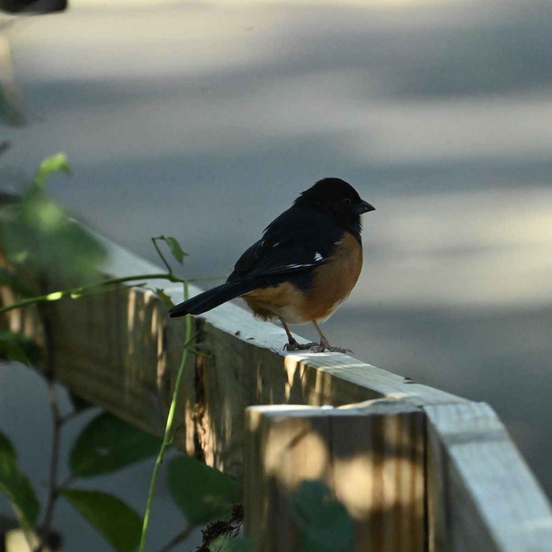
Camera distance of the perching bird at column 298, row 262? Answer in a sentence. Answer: Measured from the camera, the perching bird at column 298, row 262 is 94.7 cm away.
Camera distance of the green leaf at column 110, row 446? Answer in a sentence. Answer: Measured from the camera, the green leaf at column 110, row 446 is 85.8 cm away.
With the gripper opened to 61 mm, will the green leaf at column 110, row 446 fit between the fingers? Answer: Yes
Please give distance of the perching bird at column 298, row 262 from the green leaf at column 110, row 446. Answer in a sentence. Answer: The distance from the perching bird at column 298, row 262 to the green leaf at column 110, row 446 is 20.9 cm.
